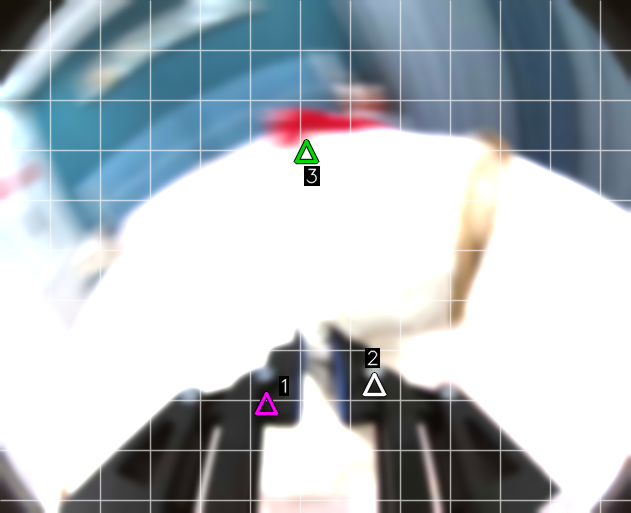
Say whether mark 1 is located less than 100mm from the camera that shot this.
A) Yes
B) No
A)
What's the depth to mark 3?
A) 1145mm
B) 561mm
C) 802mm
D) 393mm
A)
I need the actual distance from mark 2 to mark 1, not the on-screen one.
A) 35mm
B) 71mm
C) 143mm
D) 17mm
A)
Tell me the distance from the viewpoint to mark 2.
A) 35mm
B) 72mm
B)
